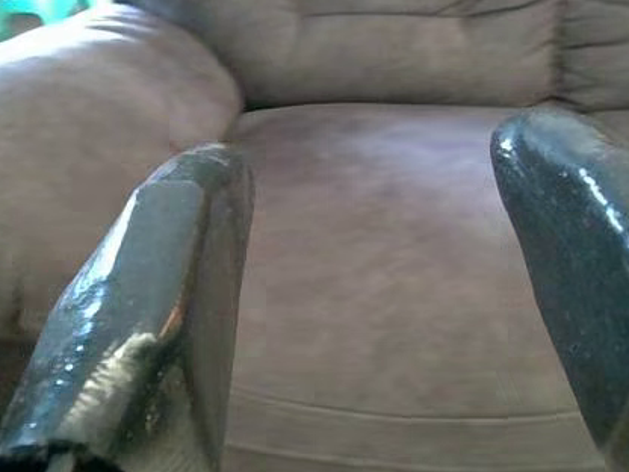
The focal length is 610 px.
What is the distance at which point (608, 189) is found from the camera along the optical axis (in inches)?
2.62

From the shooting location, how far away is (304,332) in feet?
1.49

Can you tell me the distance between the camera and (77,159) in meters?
0.46

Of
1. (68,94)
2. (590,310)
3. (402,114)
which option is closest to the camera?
(590,310)

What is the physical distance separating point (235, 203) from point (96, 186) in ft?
1.34

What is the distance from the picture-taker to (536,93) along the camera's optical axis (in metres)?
0.83

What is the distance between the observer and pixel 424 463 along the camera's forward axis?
0.45 metres

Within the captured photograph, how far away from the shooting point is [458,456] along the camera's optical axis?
17.51 inches

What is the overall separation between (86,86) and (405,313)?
343 mm

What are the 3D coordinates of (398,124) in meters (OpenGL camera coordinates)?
(0.100, 0.136, -0.724)

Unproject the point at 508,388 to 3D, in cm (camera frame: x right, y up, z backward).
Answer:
(13.5, -10.4, -43.6)

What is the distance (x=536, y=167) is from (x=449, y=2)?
0.80 m

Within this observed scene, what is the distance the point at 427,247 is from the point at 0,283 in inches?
12.13

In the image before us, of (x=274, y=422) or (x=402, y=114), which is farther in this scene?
(x=402, y=114)

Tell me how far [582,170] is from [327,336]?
0.39 meters

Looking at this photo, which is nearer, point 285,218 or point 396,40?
point 285,218

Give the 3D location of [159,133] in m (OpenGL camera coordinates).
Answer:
(-0.148, 0.098, -0.570)

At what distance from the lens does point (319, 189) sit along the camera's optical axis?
0.56 meters

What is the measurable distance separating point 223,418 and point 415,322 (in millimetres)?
384

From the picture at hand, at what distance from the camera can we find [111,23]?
0.75 meters

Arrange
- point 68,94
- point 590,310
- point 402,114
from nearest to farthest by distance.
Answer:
point 590,310, point 68,94, point 402,114

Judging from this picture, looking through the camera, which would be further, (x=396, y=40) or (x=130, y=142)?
(x=396, y=40)

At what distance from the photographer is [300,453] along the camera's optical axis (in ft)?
1.48
